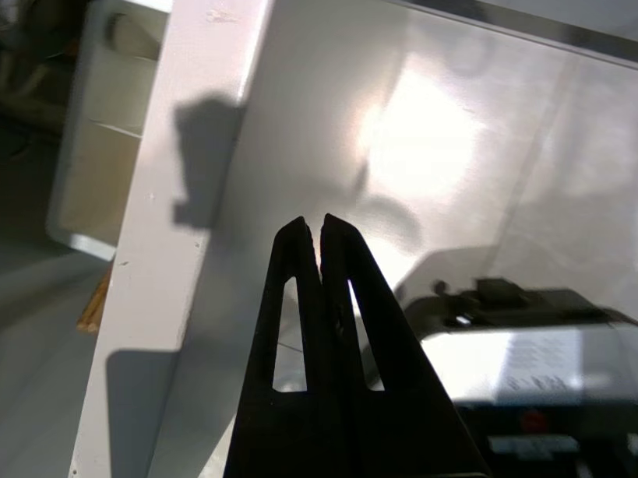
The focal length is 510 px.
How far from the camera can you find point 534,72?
849 mm

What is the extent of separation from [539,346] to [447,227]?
31.6cm

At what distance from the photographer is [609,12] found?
25.95 inches

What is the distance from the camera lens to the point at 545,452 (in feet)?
1.946

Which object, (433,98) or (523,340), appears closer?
(523,340)

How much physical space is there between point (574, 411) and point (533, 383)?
53 millimetres

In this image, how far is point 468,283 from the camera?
91.1cm

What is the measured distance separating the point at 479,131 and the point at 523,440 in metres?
0.496

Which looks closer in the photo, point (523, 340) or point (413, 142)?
point (523, 340)

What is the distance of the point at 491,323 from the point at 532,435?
139 millimetres

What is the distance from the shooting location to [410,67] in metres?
0.875

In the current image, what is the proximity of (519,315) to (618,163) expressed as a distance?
365 mm

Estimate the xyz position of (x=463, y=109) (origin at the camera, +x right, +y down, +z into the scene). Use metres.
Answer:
(0.237, -0.215, 0.871)

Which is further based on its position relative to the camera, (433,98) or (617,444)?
(433,98)

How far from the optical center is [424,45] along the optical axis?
2.846 feet

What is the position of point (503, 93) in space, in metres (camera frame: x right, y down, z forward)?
(0.298, -0.238, 0.860)

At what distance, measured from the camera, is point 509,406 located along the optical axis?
63.4 cm

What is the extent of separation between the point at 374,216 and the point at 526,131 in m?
0.284

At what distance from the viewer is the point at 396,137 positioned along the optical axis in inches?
35.17

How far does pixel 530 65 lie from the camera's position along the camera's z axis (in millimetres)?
848

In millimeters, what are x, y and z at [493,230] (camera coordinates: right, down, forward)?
(295, -13, 892)
